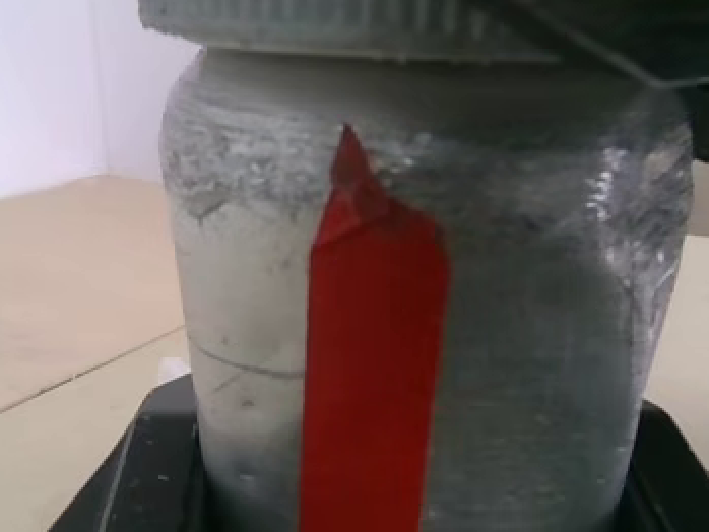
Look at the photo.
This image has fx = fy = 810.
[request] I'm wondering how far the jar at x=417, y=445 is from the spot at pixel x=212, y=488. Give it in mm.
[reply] 21 mm.
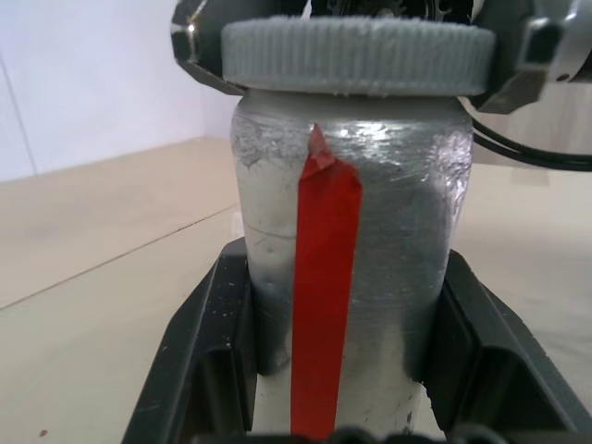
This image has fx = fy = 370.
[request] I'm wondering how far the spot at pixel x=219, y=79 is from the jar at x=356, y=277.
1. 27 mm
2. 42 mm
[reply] 2
